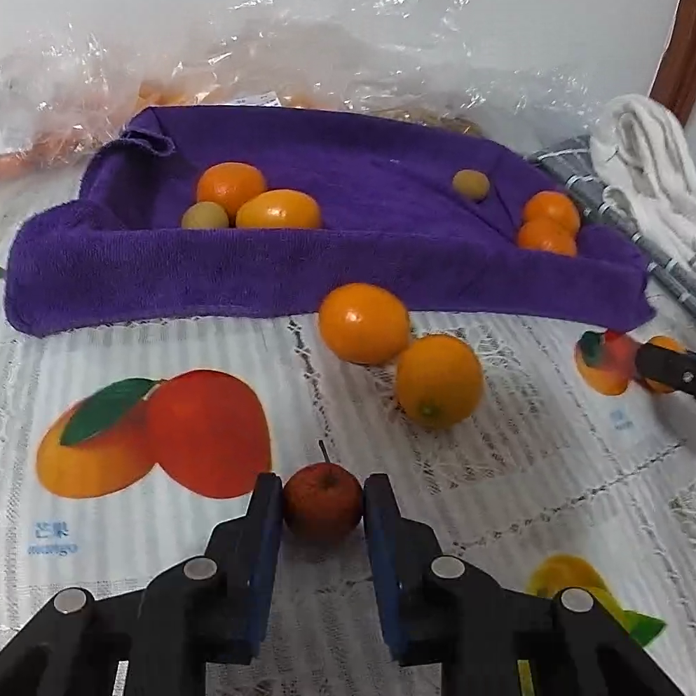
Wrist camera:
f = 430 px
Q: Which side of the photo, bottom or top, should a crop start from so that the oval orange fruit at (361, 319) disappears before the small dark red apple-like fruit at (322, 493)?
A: Top.
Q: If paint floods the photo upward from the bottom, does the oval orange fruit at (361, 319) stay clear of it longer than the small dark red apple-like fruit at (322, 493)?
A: Yes.
